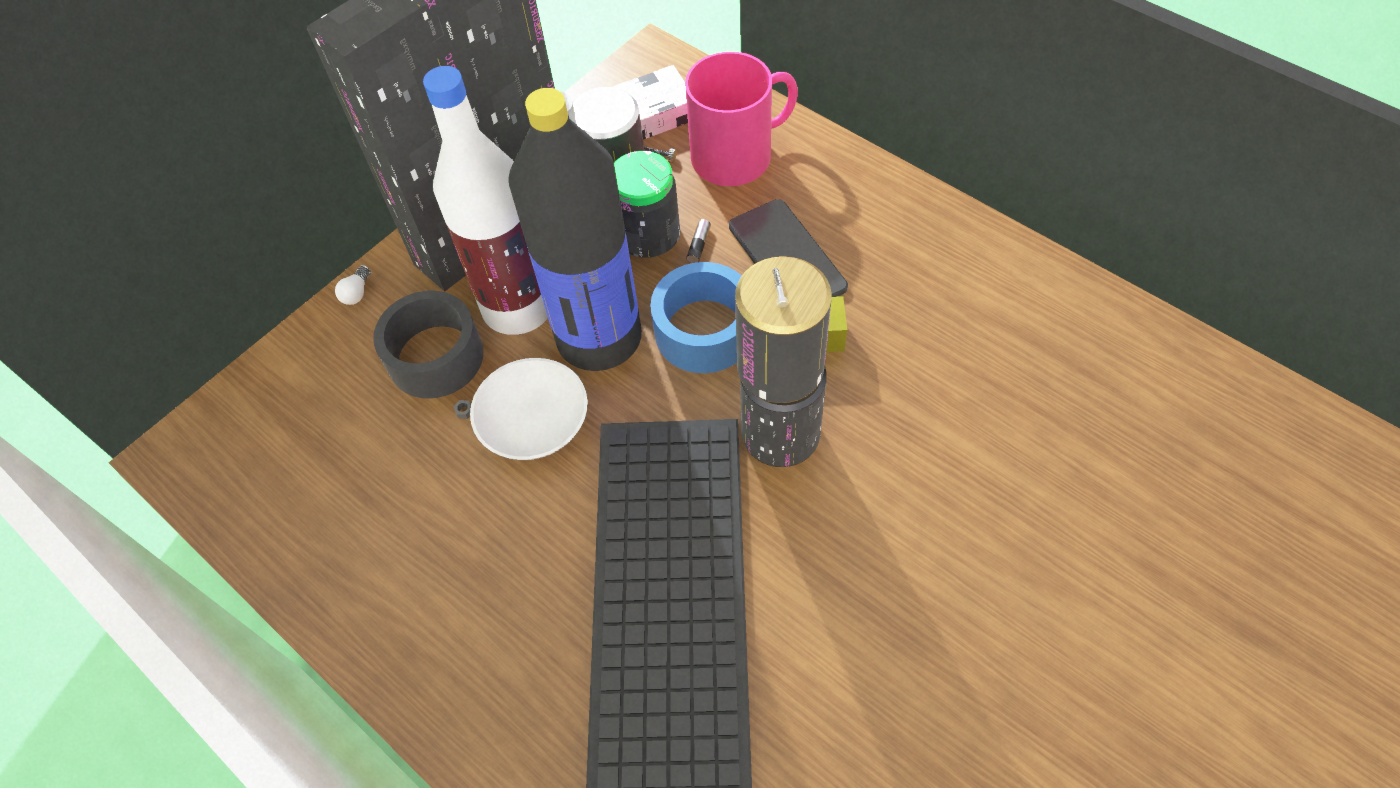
<question>What's the distance from my viewpoint to the box at (659, 100)?</question>
<answer>46.2 in, roughly.</answer>
<question>nearer the camera? the keyboard at (669, 610) or the spot at pixel (239, 143)</question>
<answer>The keyboard at (669, 610) is nearer the lens.</answer>
<question>The bolt at (778, 284) — depth?</question>
<answer>31.1 in, roughly.</answer>
<question>Need depth of the bottle at (482, 211) from the camera.</question>
<answer>Approximately 35.2 in.</answer>
